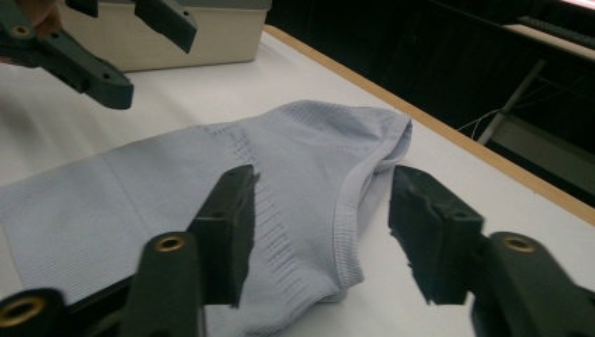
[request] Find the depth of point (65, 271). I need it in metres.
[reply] Approx. 0.155 metres
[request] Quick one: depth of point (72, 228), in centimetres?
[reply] Approx. 16.4 centimetres
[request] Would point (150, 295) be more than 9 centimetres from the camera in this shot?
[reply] No
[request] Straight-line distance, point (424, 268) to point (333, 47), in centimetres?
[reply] Approx. 157.1 centimetres
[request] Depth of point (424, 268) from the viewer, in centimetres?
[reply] Approx. 7.9 centimetres
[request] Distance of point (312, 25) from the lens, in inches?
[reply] Approx. 57.3 inches
